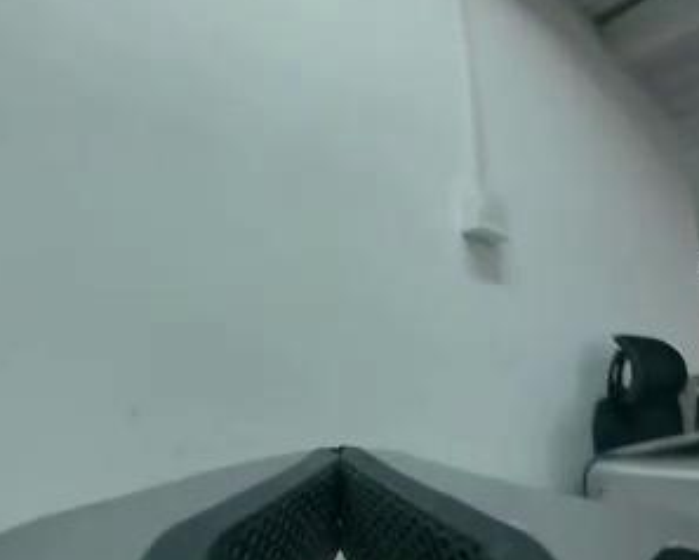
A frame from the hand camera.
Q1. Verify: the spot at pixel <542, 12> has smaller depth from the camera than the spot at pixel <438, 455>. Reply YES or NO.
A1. NO.

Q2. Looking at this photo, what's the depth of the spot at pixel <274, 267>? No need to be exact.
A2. 0.45 meters.

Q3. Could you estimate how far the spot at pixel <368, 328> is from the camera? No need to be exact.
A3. 0.50 meters.

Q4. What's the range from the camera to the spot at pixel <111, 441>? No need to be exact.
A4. 0.34 meters.

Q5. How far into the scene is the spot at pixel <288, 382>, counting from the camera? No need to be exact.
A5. 0.44 meters.

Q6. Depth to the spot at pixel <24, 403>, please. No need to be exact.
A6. 0.30 meters.

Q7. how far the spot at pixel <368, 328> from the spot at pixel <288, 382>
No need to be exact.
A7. 0.14 meters.

